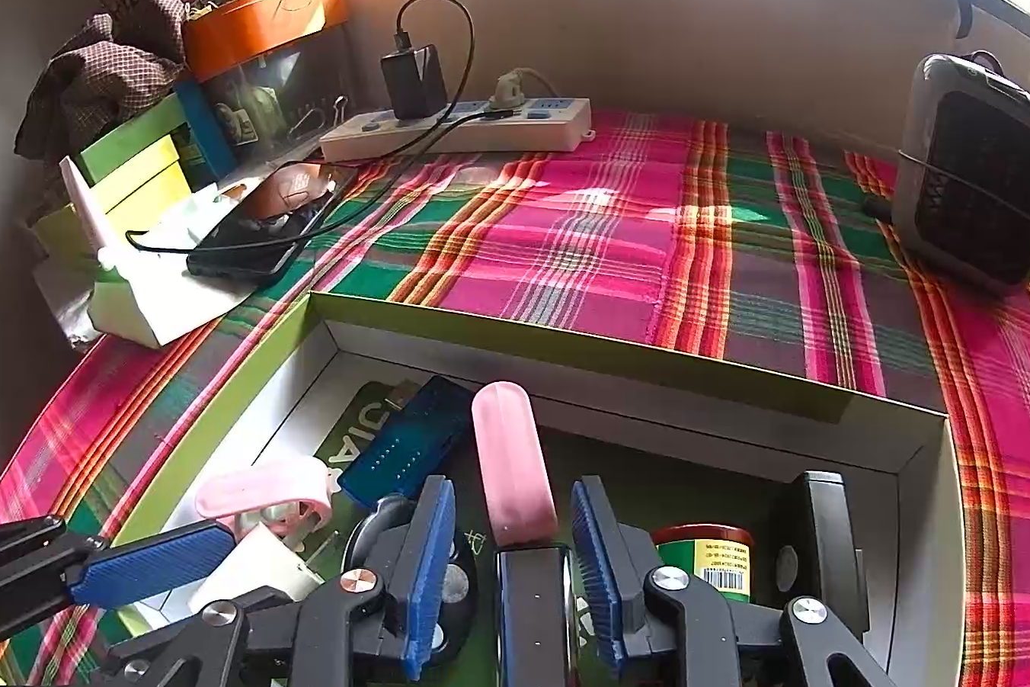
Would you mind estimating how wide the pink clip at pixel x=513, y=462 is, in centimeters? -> Something like 1.8 centimeters.
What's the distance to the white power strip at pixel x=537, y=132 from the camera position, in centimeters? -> The white power strip at pixel x=537, y=132 sits about 32.6 centimeters away.
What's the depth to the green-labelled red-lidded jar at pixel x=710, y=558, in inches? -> Roughly 3.6 inches from the viewpoint.
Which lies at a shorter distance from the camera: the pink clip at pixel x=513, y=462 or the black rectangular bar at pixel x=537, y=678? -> It looks like the black rectangular bar is nearer.
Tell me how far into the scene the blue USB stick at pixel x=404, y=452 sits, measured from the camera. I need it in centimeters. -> Around 14.5 centimeters.
